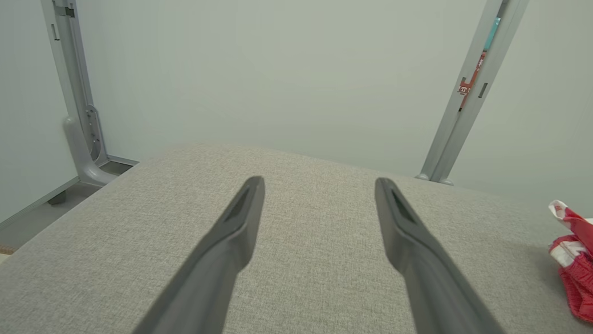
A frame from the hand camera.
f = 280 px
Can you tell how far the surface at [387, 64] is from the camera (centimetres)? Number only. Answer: 63.8
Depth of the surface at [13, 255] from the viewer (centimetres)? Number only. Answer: 25.3
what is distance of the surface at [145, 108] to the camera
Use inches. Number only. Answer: 32.1
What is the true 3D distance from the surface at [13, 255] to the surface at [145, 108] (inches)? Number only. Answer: 25.2
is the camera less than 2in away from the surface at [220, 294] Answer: No.
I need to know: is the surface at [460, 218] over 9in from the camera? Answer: Yes.
